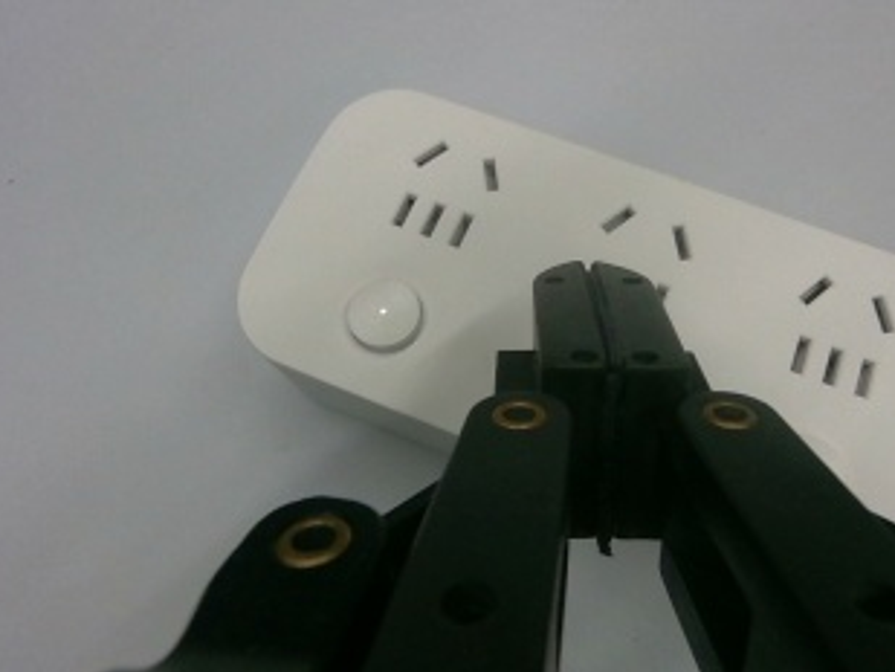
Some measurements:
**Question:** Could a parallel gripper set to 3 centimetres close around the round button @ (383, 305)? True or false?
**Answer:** true

